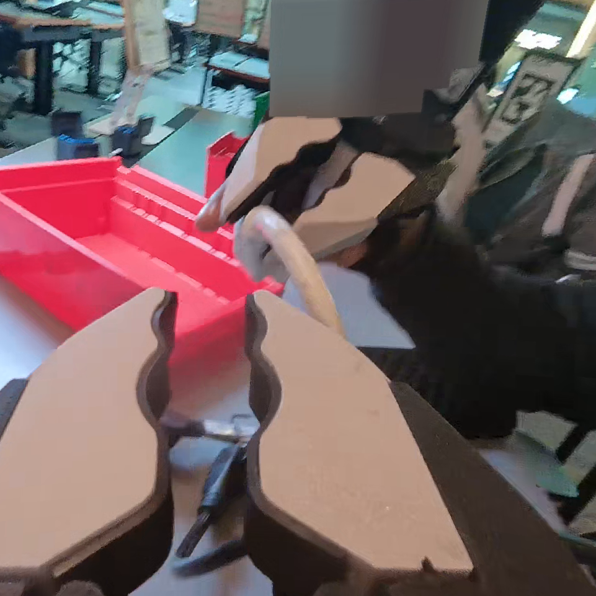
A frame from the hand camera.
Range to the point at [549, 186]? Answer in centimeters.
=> 118.8 centimeters
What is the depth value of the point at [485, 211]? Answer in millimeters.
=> 1328 millimeters
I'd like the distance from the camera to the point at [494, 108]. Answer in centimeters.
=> 183.1 centimeters
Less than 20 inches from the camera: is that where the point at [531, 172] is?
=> no
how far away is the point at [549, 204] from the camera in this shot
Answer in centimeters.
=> 117.3 centimeters
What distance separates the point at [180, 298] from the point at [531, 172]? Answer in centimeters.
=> 99.6 centimeters
